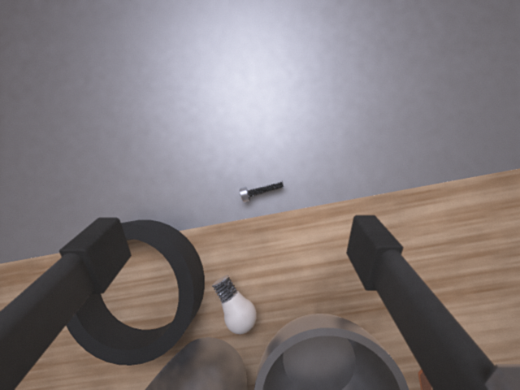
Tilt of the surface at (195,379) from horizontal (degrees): 88
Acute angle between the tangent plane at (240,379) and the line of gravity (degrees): 9
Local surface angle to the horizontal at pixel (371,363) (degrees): 59
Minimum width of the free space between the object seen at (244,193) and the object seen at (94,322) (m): 0.052
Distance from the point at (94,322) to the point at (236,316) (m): 0.105
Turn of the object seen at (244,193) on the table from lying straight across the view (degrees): 15
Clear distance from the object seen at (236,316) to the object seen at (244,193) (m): 0.053
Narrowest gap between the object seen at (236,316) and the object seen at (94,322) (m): 0.009
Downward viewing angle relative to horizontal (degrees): 86
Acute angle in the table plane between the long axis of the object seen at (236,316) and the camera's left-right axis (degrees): 59
